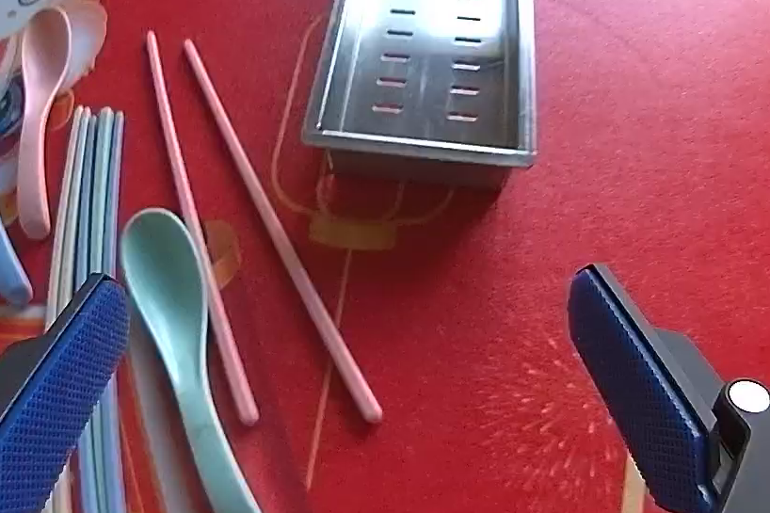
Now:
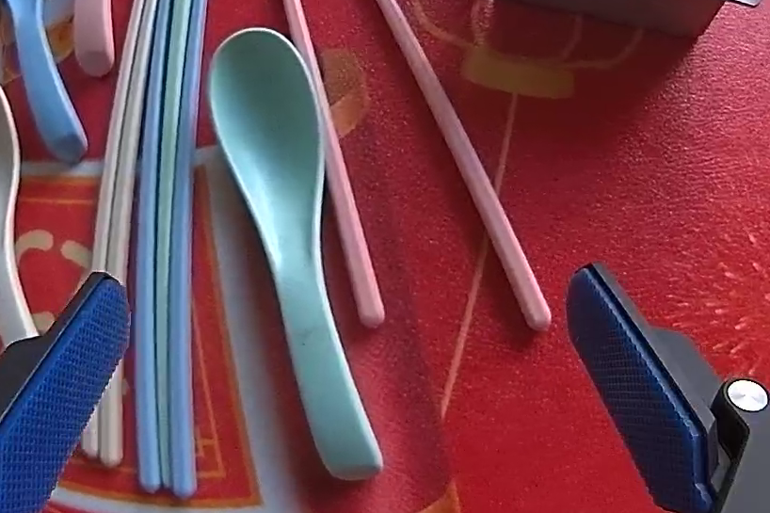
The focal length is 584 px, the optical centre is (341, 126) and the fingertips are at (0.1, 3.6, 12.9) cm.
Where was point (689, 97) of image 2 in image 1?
[492, 238]
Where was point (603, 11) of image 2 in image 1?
[421, 178]
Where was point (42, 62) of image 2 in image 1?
out of view
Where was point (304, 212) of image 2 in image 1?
[194, 343]
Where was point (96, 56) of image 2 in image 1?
[36, 224]
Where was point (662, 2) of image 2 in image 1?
[462, 171]
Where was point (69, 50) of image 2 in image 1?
[14, 217]
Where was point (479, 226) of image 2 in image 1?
[324, 350]
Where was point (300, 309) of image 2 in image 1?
[194, 413]
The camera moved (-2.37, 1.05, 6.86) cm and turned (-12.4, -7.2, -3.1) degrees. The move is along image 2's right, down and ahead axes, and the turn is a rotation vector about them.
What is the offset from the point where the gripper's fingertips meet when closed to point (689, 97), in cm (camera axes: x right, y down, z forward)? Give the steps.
Same point in image 1: (492, 238)
Lens distortion: too large to triangulate
Depth ≈ 17.6 cm
Right of the camera ≈ 12.1 cm
Down from the camera ≈ -1.0 cm
From the fingertips = (right, down, depth) − fingertips = (12.1, -1.0, 17.6) − (0.1, 3.6, 12.9) = (12.0, -4.6, 4.7) cm
If I closed now, would that point be between the fingertips? no
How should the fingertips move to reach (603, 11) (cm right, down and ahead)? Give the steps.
Same point in image 1: (421, 178)
Lens distortion: too large to triangulate
Depth ≈ 18.6 cm
Right of the camera ≈ 9.1 cm
Down from the camera ≈ -4.0 cm
From the fingertips = (right, down, depth) − fingertips = (9.1, -4.0, 18.6) − (0.1, 3.6, 12.9) = (9.0, -7.6, 5.7) cm
If I closed now, would that point be between the fingertips? no
